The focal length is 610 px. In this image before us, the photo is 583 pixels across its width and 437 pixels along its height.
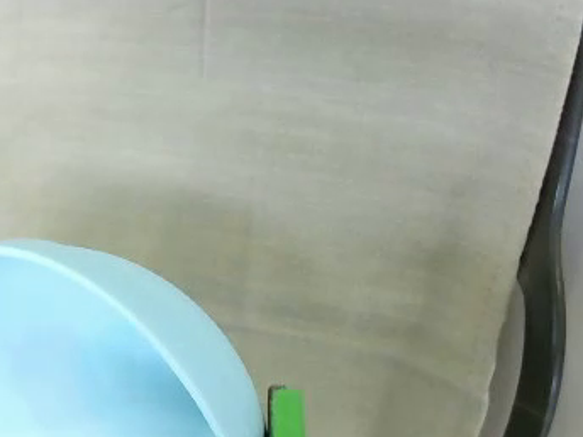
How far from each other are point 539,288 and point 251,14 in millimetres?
118

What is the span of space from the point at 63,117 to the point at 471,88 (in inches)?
5.45

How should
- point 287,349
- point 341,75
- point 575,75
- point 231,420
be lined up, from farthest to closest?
point 287,349
point 341,75
point 575,75
point 231,420

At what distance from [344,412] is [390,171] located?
82mm

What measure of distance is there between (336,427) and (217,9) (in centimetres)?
14.4

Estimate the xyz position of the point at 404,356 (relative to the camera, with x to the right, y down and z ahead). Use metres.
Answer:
(0.036, 0.043, 0.190)

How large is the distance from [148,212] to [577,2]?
150 mm

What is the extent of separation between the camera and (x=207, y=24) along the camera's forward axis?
18.9 cm

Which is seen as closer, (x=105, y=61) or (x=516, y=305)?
(x=516, y=305)

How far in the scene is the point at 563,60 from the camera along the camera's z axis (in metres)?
0.155

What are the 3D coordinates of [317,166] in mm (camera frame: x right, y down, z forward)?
(8, -16, 189)

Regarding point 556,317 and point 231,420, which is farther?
point 556,317

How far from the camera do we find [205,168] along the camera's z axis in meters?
0.198

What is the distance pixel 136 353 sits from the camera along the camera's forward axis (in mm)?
156

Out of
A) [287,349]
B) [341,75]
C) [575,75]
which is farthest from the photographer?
[287,349]

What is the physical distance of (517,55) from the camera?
0.160m

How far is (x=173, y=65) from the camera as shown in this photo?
195mm

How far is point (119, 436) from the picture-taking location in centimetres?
16.4

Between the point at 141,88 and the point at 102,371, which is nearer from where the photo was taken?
the point at 102,371

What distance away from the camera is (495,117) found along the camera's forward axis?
167 mm

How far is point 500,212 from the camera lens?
0.170m

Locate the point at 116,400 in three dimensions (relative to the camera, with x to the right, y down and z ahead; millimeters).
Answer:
(-49, 51, 162)

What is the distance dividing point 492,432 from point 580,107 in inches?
4.08
